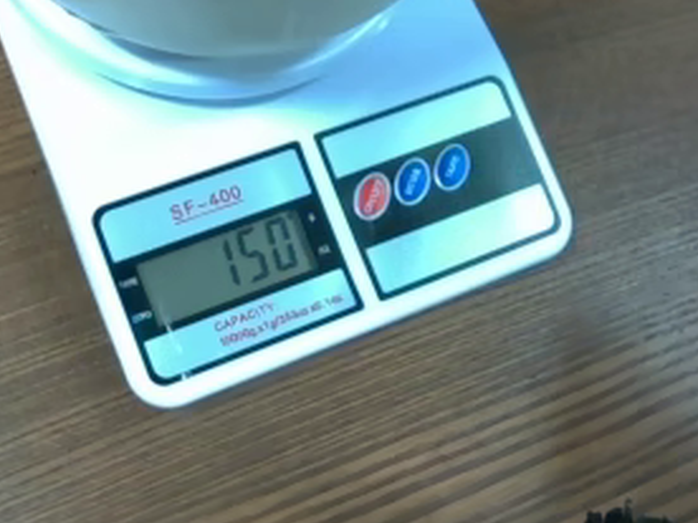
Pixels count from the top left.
- the point at 608,135 range from camera: 31.0 cm
- sensor-to-point at 398,443 distance: 26.0 cm
- distance between the point at 398,443 and the point at 608,135: 13.8 cm
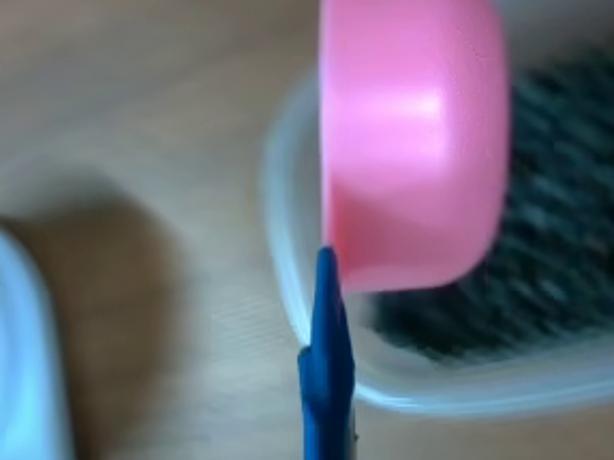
- the point at 206,204 range from camera: 33.2 cm
- sensor-to-point at 112,439 distance: 34.4 cm
- distance between the point at 140,287 and the point at 411,52: 25.1 cm
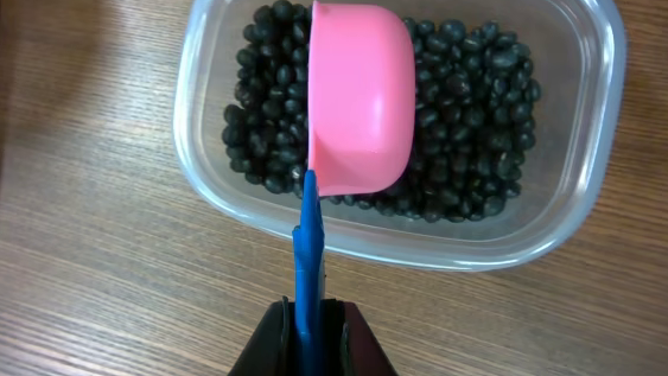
- the point at 474,116 range from camera: 17.7 cm
- sensor-to-point at 666,131 distance: 19.8 cm
- distance between the point at 253,135 and the point at 179,306: 12.5 cm
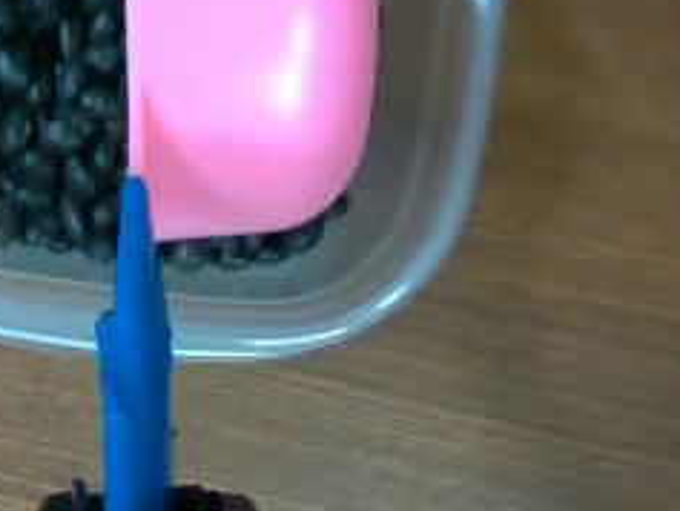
- the point at 661,374 range from camera: 28.6 cm
- sensor-to-point at 477,53 distance: 18.6 cm
- distance between the point at 216,122 and the point at 661,374: 19.7 cm
